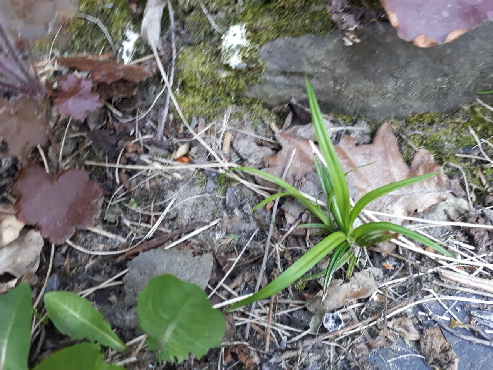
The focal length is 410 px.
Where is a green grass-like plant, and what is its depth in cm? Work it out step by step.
Location: (334, 216)
Opposite edges: (310, 84), (324, 295)
Apparent size = √((324 - 310)² + (295 - 84)²) = 211 px
Physical size ≈ 15.1 cm
Distance = focal length · physical size / apparent size = 410 · 15.1 / 211 = 29.3 cm
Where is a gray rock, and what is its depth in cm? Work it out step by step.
Location: (163, 267)
Opposite edges: (123, 278), (212, 261)
Apparent size = √((212 - 123)² + (278 - 261)²) = 91 px
Physical size ≈ 6.4 cm
Distance = focal length · physical size / apparent size = 410 · 6.4 / 91 = 28.8 cm
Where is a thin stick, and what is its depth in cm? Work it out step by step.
Location: (269, 243)
Opposite edges: (245, 337), (295, 148)
Apparent size = √((295 - 245)² + (337 - 148)²) = 196 px
Physical size ≈ 14.5 cm
Distance = focal length · physical size / apparent size = 410 · 14.5 / 196 = 30.3 cm
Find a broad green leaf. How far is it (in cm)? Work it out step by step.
Location: (329, 158)
Opposite edges: (306, 78), (349, 229)
Apparent size = √((349 - 306)² + (229 - 78)²) = 157 px
Physical size ≈ 11.2 cm
Distance = focal length · physical size / apparent size = 410 · 11.2 / 157 = 29.2 cm
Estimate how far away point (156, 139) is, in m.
0.328
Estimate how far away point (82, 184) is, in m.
0.292
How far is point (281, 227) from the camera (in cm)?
31.1
